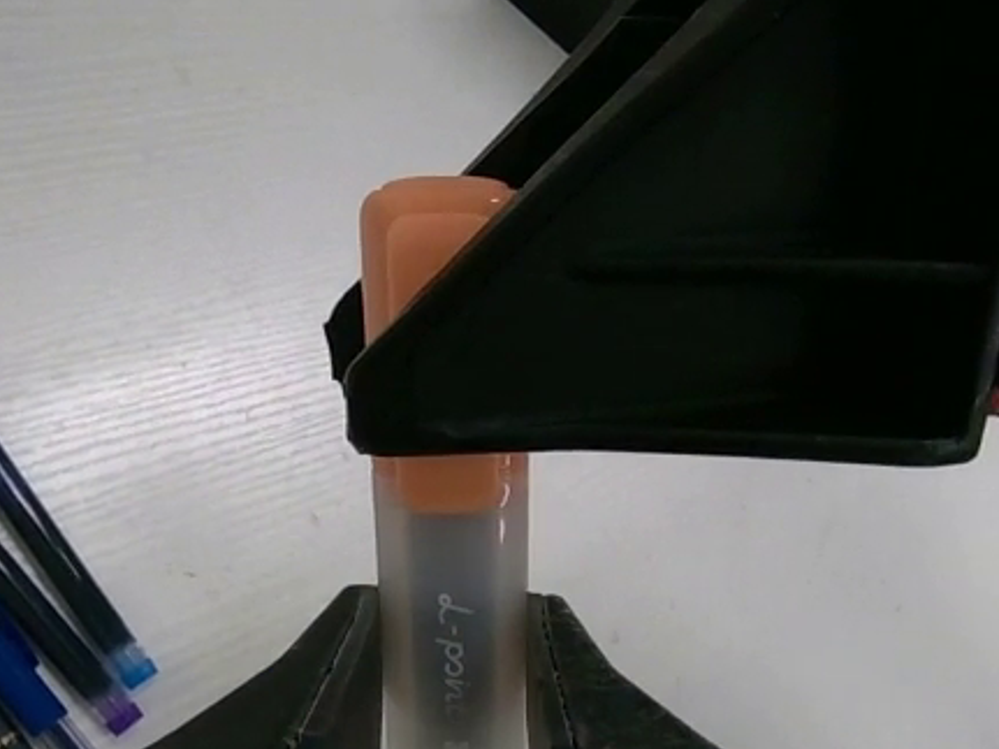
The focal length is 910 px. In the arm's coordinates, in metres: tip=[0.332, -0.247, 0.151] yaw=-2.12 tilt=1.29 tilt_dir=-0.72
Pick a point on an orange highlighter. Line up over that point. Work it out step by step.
Orange highlighter: at (436, 502)
Spot straight below the gripper: (457, 612)
Gap right in the image ≈ -0.014 m
Gap up in the image ≈ 0.010 m
Image right, in the arm's axes = (cos(yaw), sin(yaw)) = (cos(-2.12), sin(-2.12)) = (-0.522, -0.853)
Image up, in the arm's axes = (-sin(yaw), cos(yaw)) = (0.853, -0.522)
Move = gap right × image right + gap up × image up = -0.014 × (-0.522, -0.853) + 0.010 × (0.853, -0.522) = (0.016, 0.007) m
New position = tip + move = (0.332, -0.247) + (0.016, 0.007) = (0.348, -0.240) m
Distance to move = √(0.016² + 0.007²) = 0.017 m
Lined up before the move (within 0.02 m)? 0.017 < 0.02, so yes
